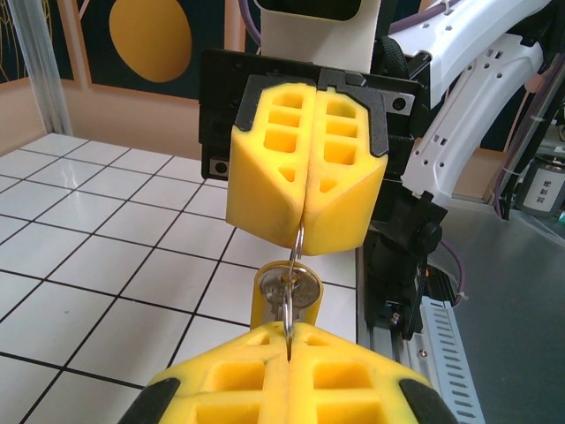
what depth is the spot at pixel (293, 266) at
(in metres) approx. 0.102 m
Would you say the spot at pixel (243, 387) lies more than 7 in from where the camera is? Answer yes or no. no
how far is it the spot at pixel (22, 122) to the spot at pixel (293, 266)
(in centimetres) approx. 90.7 cm
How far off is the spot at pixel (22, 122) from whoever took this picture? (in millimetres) approx. 767 mm
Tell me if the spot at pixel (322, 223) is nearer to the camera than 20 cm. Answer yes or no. yes
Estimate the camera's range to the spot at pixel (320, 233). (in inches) approx. 3.9 in
